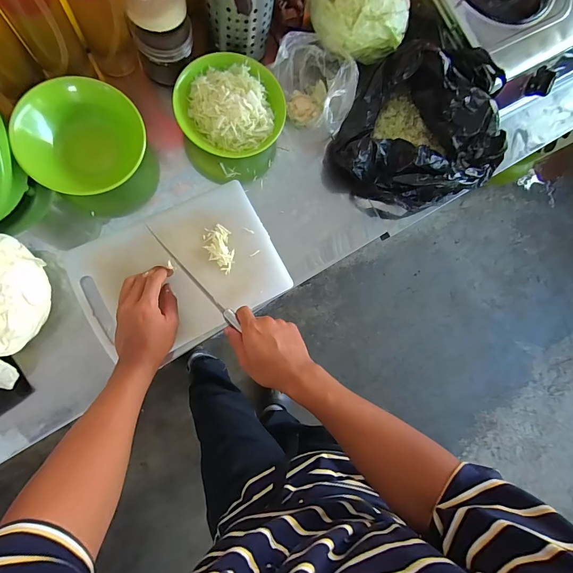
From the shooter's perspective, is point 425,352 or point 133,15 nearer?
point 133,15

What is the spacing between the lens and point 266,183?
566mm

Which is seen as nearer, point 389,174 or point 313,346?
point 389,174

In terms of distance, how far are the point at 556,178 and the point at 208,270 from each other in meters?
1.788

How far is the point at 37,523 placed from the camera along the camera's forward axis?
266mm

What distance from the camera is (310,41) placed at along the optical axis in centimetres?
53.1

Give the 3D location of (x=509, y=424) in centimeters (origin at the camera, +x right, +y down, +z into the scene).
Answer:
(100.0, 61.8, 145.6)

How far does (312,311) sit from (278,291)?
2.690 feet

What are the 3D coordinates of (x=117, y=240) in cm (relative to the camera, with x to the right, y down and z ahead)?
(-26.2, -7.1, 50.3)

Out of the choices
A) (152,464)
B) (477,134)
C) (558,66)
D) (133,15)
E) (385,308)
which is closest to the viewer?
(133,15)

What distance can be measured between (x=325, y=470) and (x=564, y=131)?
829 millimetres

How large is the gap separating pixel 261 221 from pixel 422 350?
1142 mm

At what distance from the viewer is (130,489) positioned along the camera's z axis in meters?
1.177

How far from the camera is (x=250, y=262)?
21.42 inches

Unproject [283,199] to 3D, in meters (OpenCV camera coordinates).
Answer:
(-0.006, -0.152, 0.568)

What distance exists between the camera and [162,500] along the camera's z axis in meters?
1.195

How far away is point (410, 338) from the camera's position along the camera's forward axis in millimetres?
1411

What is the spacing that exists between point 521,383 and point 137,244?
1.691 m

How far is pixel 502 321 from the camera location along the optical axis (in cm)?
148.1

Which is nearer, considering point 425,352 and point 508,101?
point 508,101

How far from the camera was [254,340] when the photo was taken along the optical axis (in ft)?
1.428

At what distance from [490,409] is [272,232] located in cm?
144.1

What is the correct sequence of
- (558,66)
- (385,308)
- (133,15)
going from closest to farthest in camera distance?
1. (133,15)
2. (558,66)
3. (385,308)
